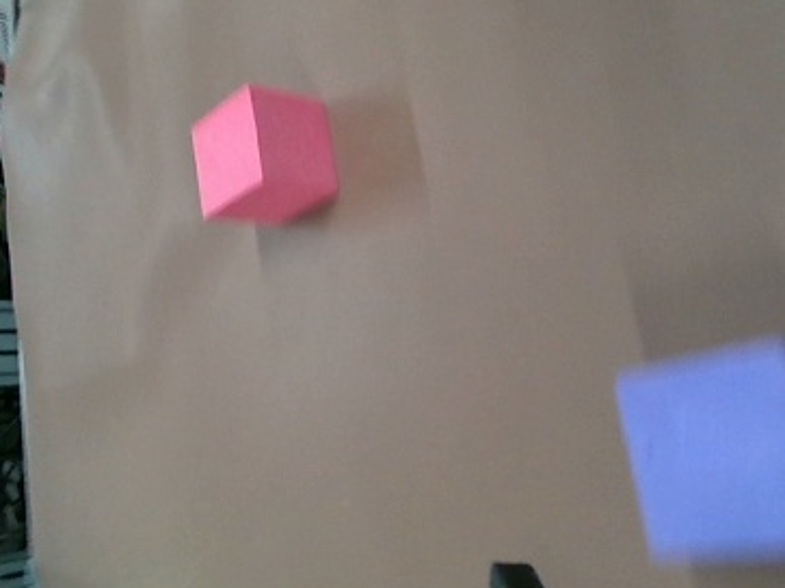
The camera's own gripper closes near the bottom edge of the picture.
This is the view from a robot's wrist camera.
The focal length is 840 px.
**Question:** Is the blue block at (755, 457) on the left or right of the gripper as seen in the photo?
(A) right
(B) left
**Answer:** A

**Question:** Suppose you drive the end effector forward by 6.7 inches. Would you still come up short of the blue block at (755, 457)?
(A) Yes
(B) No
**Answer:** B

